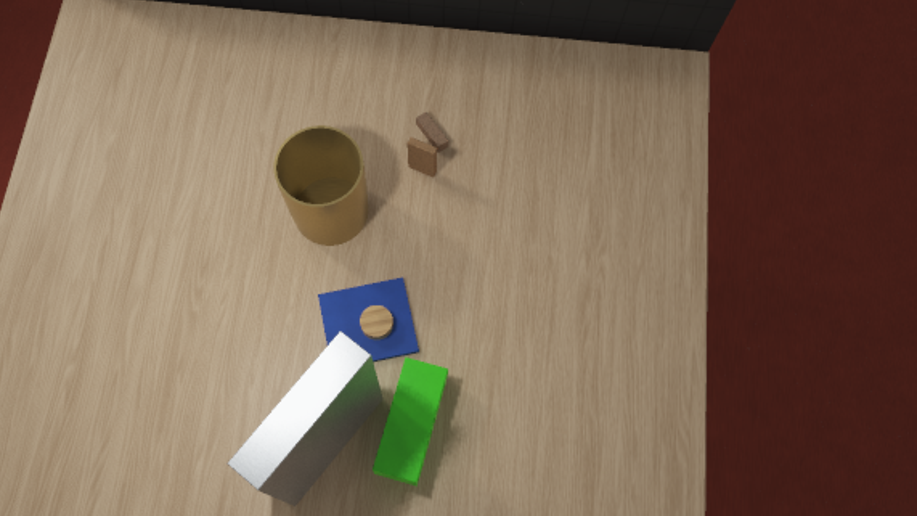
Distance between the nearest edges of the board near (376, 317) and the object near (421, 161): 159 mm
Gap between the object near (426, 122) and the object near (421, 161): 28 mm
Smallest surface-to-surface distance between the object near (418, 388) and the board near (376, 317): 14 mm
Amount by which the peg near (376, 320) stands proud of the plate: 17 mm
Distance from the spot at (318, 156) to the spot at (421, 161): 144 mm
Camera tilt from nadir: 21 degrees
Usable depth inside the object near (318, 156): 137 mm
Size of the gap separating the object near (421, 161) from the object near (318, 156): 73 mm
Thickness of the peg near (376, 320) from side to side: 44 mm
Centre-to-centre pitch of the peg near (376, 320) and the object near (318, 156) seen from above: 184 mm
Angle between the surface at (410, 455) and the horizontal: 0 degrees
